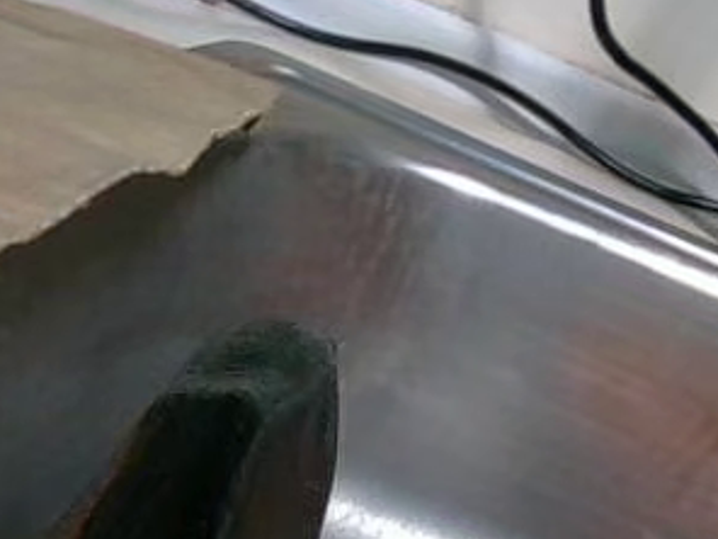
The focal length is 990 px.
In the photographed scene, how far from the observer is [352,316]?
0.391 m

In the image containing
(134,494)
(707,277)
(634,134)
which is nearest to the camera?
(134,494)

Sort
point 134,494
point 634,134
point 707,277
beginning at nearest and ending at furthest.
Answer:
point 134,494
point 707,277
point 634,134

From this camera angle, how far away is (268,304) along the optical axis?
0.378m

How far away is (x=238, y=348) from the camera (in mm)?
92

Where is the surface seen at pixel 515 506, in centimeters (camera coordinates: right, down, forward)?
(6.8, 10.3, 41.6)

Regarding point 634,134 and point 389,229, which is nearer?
point 389,229

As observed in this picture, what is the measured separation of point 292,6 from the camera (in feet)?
1.556

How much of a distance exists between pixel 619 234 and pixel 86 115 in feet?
0.691

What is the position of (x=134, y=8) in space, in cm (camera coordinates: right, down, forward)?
(-9.2, -10.8, 42.0)

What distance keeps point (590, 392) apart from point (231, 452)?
343mm

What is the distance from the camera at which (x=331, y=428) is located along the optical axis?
10.2 centimetres

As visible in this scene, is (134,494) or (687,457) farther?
(687,457)

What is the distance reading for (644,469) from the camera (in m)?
0.399

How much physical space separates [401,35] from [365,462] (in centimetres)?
20.3

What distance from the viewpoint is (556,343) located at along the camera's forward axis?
0.393m

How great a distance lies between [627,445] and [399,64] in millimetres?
211

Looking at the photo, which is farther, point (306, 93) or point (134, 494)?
point (306, 93)

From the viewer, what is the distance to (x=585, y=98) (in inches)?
18.08

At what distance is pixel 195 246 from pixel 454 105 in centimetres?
16.3

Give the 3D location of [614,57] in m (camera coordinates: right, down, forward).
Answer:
(0.103, -0.086, 0.381)

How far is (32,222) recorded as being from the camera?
215 mm

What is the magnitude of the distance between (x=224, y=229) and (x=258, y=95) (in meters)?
0.052
